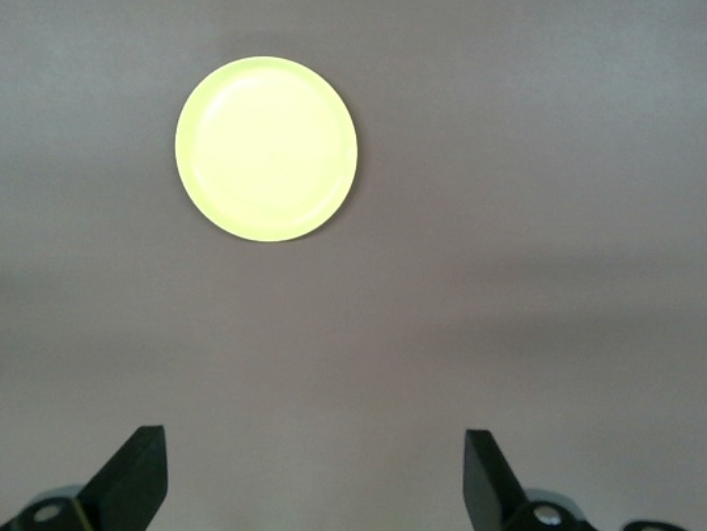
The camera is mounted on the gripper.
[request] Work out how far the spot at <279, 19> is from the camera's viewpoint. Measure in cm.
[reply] Roughly 50.3 centimetres.
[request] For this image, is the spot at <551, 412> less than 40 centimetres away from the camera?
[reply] No
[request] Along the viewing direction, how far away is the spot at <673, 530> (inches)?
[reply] About 3.8 inches from the camera.
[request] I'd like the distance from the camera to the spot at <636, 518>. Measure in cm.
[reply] Somewhere near 64.8 centimetres.
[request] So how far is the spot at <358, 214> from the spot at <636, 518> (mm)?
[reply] Estimated: 531 millimetres.
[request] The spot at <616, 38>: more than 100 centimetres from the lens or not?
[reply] No
